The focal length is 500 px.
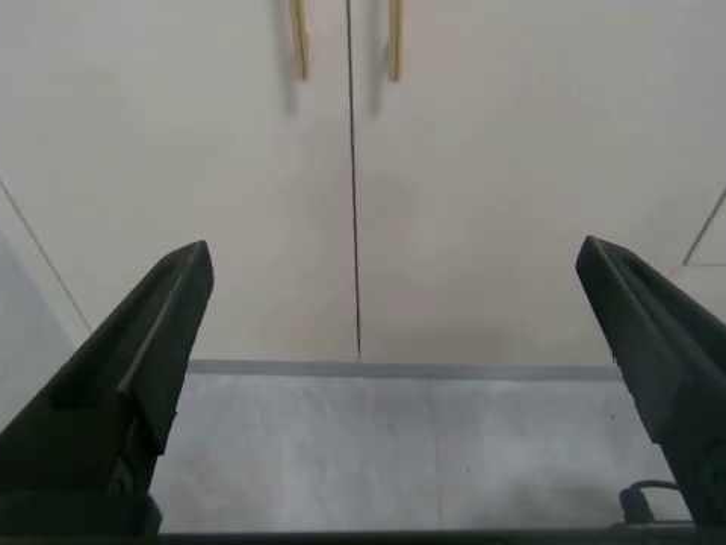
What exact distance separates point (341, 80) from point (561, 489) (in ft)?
2.050

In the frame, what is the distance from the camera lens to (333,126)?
18.31 inches

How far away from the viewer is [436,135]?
0.468 meters

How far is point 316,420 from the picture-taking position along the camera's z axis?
75.8 centimetres

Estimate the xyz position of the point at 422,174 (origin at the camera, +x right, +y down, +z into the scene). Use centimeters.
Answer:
(6.0, -9.8, 49.8)

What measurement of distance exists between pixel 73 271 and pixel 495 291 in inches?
20.47

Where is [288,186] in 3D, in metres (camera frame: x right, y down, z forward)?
(-0.077, -0.088, 0.512)

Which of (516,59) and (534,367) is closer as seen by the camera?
(516,59)

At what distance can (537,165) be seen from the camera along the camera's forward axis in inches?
19.17

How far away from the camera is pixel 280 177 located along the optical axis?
19.89 inches

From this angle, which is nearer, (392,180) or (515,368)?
(392,180)

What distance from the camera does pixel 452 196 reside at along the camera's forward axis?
51.4 cm

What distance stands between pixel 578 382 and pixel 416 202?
0.487 meters

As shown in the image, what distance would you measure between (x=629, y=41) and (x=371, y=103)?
0.721 ft

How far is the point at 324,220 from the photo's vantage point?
540 millimetres

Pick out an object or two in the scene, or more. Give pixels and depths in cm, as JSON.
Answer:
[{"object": "double cabinet doors", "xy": [356, 152], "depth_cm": 48.3}]

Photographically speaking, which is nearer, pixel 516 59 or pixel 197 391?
pixel 516 59

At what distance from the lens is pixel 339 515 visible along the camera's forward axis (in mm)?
674
